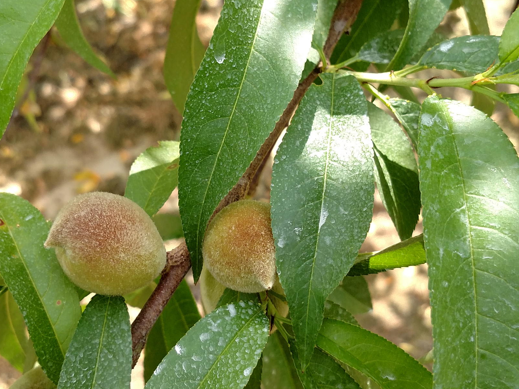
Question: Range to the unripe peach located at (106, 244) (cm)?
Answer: I'd say 31.9 centimeters.

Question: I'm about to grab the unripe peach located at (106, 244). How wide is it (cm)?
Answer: Looks like 3.2 centimeters.

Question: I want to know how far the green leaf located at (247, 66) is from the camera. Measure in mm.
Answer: The camera is 299 millimeters from the green leaf located at (247, 66).

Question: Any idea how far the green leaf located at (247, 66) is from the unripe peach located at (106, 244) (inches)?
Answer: It comes to 2.8 inches.

